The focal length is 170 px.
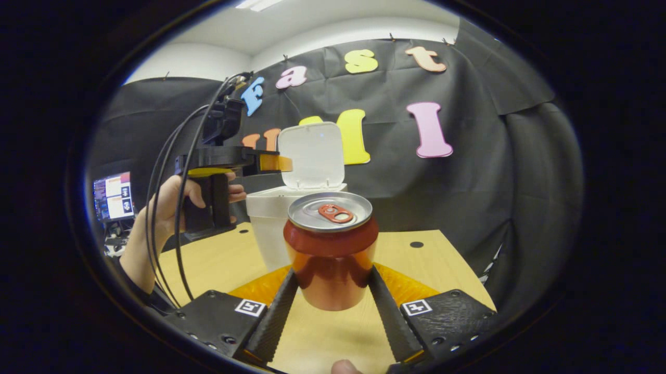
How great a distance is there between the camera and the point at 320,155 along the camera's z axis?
442 millimetres

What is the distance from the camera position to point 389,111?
0.643m

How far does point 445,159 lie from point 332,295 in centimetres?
70.7

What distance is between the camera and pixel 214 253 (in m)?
0.501

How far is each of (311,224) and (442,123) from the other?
2.427 ft

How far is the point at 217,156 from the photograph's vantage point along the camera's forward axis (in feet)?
0.347

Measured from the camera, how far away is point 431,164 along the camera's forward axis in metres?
0.604

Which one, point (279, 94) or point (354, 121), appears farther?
point (279, 94)

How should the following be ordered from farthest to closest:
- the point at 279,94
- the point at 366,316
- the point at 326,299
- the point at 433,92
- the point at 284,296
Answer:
the point at 279,94 → the point at 433,92 → the point at 366,316 → the point at 326,299 → the point at 284,296

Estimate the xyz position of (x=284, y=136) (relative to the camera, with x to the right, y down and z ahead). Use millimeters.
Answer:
(-153, -189, 443)

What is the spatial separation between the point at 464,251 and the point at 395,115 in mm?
825

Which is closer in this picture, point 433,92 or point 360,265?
point 360,265

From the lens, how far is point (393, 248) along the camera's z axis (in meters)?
0.555

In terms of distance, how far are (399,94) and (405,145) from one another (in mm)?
300

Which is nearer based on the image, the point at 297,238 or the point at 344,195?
the point at 297,238

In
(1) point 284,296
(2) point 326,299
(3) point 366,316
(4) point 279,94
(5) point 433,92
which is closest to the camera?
(1) point 284,296

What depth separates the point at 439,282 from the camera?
0.311 m

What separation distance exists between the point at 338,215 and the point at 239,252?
64.1 centimetres

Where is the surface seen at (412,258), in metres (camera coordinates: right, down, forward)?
(0.251, 0.248, 0.463)

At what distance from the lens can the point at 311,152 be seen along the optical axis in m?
0.446

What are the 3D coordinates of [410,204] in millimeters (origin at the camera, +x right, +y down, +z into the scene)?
(326, 60, 669)

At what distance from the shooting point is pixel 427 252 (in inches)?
18.93

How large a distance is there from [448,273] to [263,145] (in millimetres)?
1114
